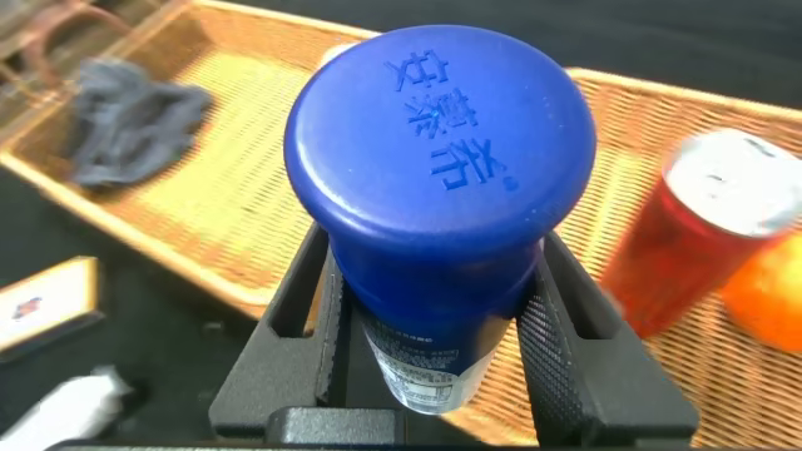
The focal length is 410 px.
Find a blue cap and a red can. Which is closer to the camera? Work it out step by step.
Blue cap: pixel (441, 137), depth ≈ 6.6 cm
Red can: pixel (722, 206), depth ≈ 17.2 cm
Comparison: 6.6 < 17.2
Closer to the camera: blue cap
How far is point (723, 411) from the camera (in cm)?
25.8
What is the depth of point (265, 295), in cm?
27.6
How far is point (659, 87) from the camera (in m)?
0.333
